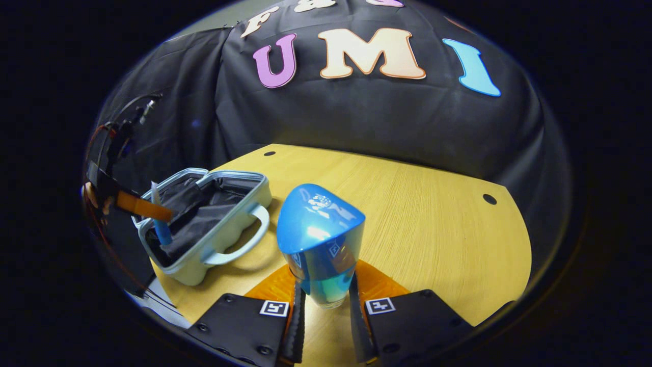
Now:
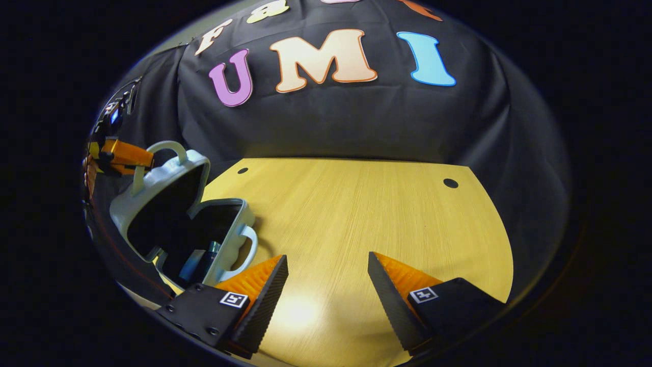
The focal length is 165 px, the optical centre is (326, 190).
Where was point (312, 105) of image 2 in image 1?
[355, 95]
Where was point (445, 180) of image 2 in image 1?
[484, 195]
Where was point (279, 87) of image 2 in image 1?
[323, 73]
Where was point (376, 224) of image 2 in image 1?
[412, 228]
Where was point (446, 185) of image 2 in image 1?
[485, 200]
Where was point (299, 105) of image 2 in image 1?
[342, 93]
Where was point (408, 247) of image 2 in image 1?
[445, 259]
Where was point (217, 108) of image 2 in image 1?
[256, 89]
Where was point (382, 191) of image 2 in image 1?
[420, 194]
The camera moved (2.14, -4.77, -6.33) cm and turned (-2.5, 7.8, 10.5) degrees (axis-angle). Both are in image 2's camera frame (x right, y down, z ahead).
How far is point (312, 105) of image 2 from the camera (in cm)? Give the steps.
In image 1: (355, 95)
Lens distortion: too large to triangulate
Estimated depth ≈ 52.6 cm
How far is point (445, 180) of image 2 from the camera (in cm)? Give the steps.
In image 1: (484, 195)
Lens distortion: too large to triangulate
Estimated depth ≈ 44.7 cm
